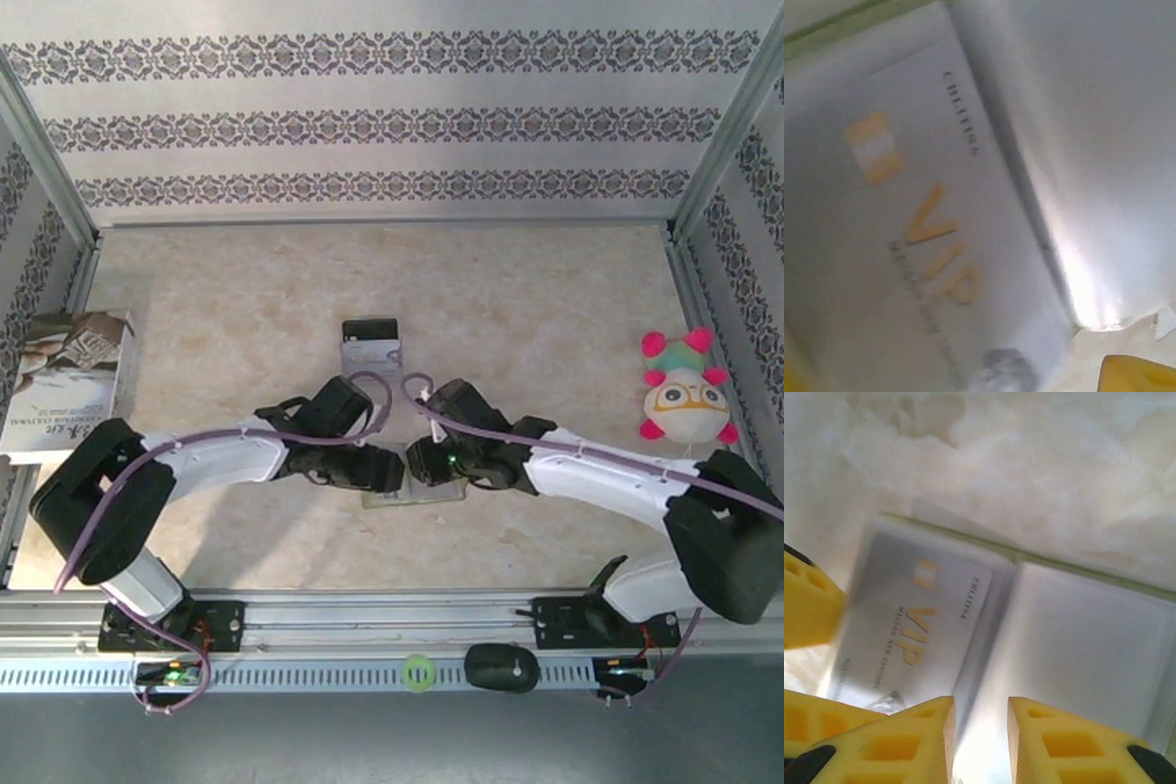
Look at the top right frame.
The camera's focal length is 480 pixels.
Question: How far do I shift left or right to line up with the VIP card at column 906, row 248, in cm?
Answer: 1.1 centimeters left

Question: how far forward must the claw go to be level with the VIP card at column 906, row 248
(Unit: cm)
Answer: 0.8 centimeters

